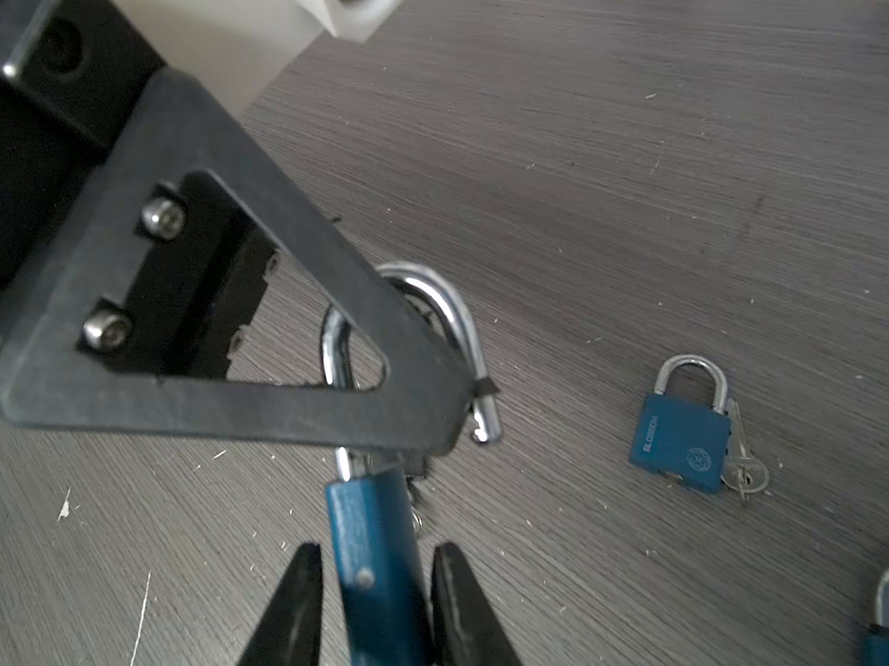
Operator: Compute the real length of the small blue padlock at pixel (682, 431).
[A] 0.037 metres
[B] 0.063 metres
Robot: B
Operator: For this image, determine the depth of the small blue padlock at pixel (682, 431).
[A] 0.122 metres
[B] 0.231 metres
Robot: B
